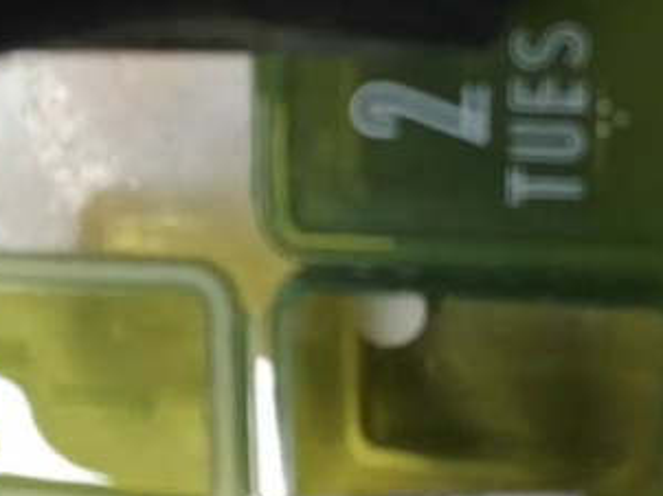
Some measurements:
Estimate the distance between the camera and the surface at (455, 104). Report lengths in m.
0.092
Which is the more distant of the surface at (69, 325) and the surface at (659, 211)?
surface at (69, 325)
What is the distance between the camera and the surface at (60, 159) in m?
0.131
Given the surface at (361, 86) and the surface at (440, 18), return the one closer to the camera.
surface at (440, 18)
Can you measure the surface at (69, 325) to the surface at (361, 86) in m?
0.039
Is the surface at (468, 40) less than 0.039 m away from where the picture was taken? True or false?
False.
how far the surface at (659, 211) from the surface at (440, 18)
Report lengths in m.
0.028
